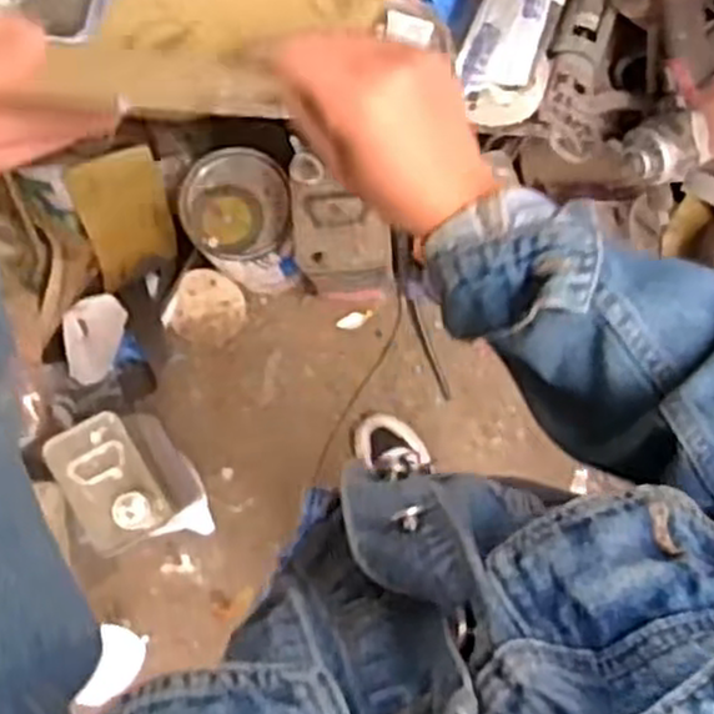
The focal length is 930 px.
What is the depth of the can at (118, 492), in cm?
130.4
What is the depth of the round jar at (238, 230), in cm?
138.4
